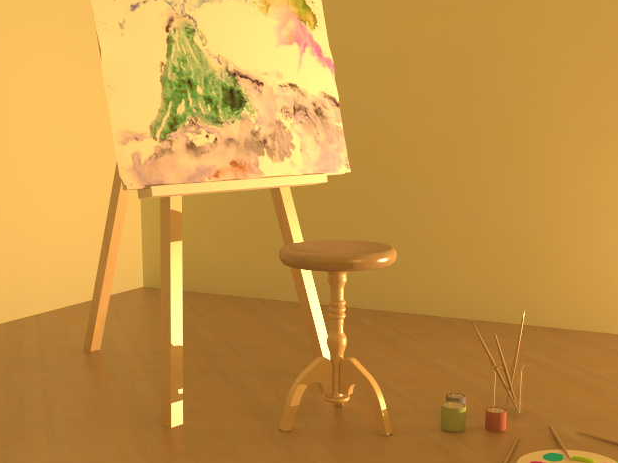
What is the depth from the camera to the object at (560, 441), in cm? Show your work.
Edges: (549, 426), (571, 460)
Real span across the view ≈ 11.6 cm
Span in the image = √((571 - 549)² + (460 - 426)²) = 40 px
Focal length ≈ 890 px
Distance from the camera = focal length · real span / span in the image = 890 · 11.6 / 40 = 258.1 cm
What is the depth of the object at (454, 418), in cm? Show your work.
Edges: (453, 401), (453, 432)
Real span across the view ≈ 9.3 cm
Span in the image = 432 - 401 = 31 px
Distance from the camera = focal length · real span / span in the image = 890 · 9.3 / 31 = 267.0 cm
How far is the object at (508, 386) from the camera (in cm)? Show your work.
Edges: (522, 366), (519, 413)
Real span across the view ≈ 15.0 cm
Span in the image = √((522 - 519)² + (413 - 366)²) = 47 px
Distance from the camera = focal length · real span / span in the image = 890 · 15.0 / 47 = 284.0 cm
